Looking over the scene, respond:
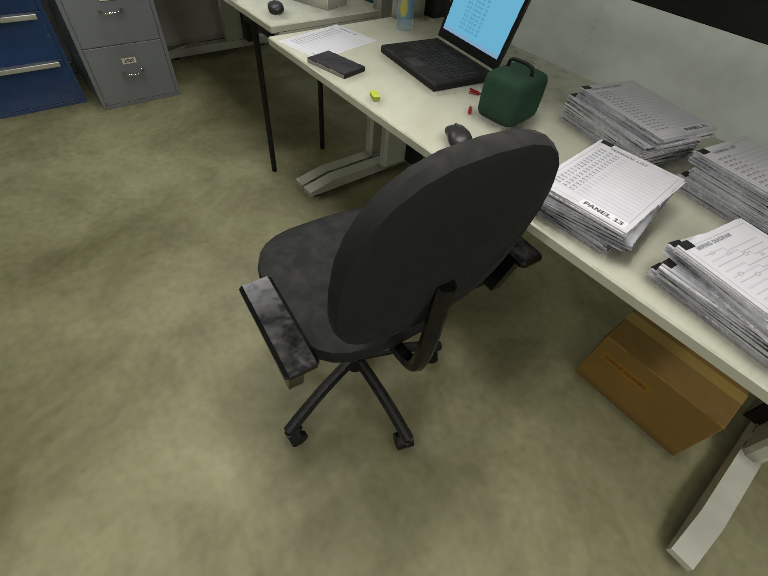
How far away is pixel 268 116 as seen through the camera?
201.7 cm

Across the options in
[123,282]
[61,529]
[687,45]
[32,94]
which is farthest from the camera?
[32,94]

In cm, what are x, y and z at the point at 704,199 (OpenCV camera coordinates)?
(77.1, -21.3, 98.0)

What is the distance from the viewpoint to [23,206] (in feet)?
6.279

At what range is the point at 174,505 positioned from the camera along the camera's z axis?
116.8 cm

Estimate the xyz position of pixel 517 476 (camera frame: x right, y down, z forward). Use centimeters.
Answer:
(42.6, 60.1, 129.9)

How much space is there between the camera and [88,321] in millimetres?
1539

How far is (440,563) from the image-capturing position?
1.130m

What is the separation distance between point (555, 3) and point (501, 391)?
6.887 ft

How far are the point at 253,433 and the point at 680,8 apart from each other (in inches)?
69.88

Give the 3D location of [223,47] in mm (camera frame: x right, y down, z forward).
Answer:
(-1264, -1893, 3205)

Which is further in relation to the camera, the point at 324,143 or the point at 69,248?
the point at 324,143

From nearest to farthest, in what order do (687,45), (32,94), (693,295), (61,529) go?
(693,295) < (61,529) < (687,45) < (32,94)

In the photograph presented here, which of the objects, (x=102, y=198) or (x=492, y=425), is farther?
(x=102, y=198)

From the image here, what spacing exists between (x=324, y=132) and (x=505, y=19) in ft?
4.891

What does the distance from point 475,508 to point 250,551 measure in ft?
2.143

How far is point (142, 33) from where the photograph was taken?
2395mm

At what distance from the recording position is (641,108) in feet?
3.623

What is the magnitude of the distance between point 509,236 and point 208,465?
1.120m

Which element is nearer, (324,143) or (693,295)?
(693,295)

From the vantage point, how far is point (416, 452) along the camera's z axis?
52.04 inches

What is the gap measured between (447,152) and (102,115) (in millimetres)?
2823

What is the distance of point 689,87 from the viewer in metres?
1.897
